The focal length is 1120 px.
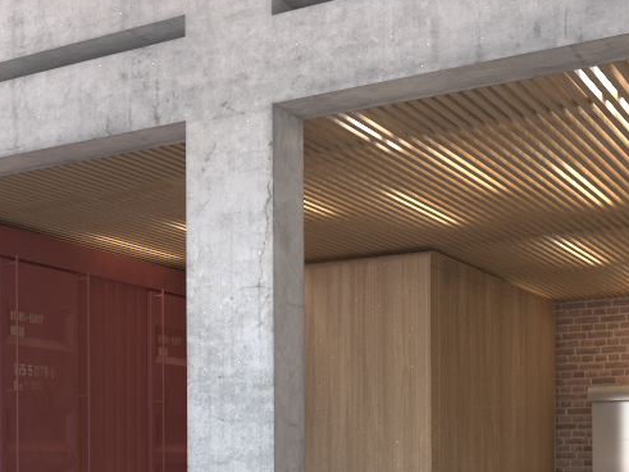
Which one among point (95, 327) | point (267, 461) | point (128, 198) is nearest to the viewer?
point (267, 461)

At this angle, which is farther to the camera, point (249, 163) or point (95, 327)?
point (95, 327)

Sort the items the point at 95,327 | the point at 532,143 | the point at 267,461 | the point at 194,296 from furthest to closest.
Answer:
the point at 95,327
the point at 532,143
the point at 194,296
the point at 267,461

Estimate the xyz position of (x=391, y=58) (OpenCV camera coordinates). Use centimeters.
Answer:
(35, -81, 563)

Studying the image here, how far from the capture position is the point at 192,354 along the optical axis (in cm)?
587

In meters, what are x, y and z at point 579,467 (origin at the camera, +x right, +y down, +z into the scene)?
(2.99, 2.58, 12.62)

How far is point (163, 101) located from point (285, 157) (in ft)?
2.53

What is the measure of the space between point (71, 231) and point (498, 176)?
3368mm

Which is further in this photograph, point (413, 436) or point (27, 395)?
point (413, 436)

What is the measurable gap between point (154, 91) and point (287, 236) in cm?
112

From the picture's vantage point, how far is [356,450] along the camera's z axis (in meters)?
9.59

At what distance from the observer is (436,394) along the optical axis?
9.52 meters

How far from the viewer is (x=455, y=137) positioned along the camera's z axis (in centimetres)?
662

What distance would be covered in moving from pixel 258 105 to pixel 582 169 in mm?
2438

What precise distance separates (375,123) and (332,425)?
404 centimetres

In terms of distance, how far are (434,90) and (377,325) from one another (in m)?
4.20

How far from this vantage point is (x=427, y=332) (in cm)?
949

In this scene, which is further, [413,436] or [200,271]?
[413,436]

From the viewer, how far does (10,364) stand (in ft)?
26.6

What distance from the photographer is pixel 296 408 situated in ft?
19.1

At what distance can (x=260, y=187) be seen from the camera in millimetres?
5848

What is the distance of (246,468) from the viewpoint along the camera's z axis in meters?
5.61

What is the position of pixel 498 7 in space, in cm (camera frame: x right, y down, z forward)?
(82, -99, 542)
